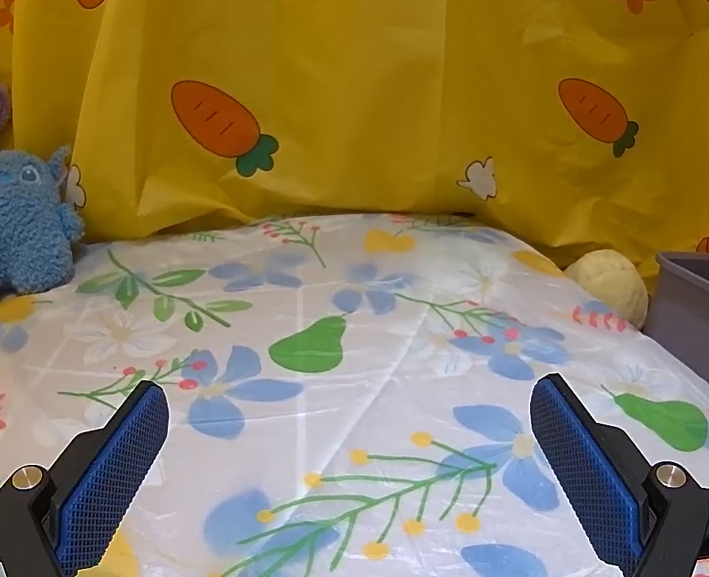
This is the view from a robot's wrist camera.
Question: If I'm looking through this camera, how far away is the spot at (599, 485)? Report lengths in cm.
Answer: 7.3 cm

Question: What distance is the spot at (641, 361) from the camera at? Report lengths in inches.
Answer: 13.1 in

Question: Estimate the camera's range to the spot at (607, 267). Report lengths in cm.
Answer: 53.3 cm

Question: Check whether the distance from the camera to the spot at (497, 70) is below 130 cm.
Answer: Yep

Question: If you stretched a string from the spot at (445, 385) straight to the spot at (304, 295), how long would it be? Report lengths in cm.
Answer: 17.8 cm

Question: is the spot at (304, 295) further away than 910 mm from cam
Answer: Nope

